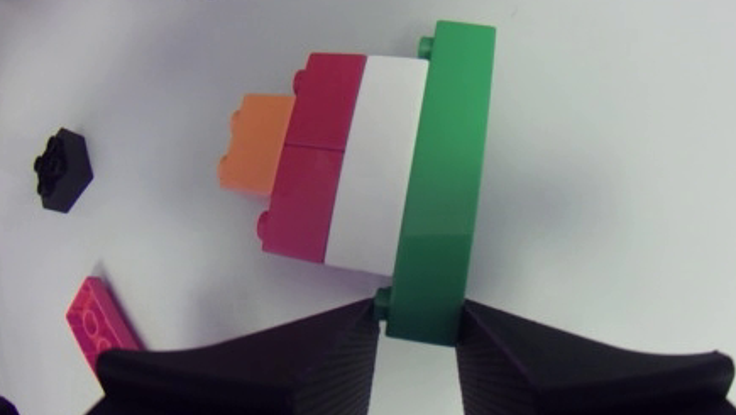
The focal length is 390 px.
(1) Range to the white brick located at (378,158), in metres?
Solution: 0.124 metres
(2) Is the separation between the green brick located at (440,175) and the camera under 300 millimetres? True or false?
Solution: true
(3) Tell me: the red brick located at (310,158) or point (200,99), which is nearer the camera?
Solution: the red brick located at (310,158)
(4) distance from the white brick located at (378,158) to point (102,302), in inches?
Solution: 5.5 inches
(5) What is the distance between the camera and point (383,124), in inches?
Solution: 4.9 inches
